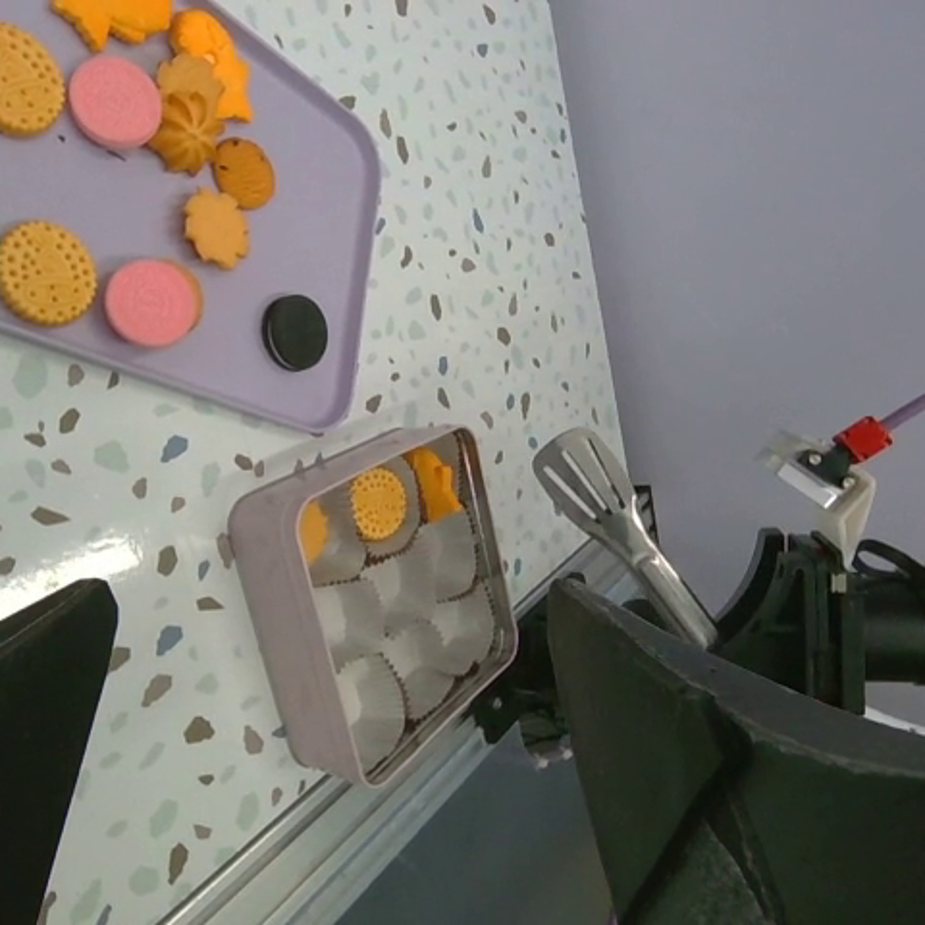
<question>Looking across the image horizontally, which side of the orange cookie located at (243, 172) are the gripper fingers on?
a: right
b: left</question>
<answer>a</answer>
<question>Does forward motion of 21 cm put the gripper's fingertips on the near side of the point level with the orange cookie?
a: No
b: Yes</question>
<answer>b</answer>
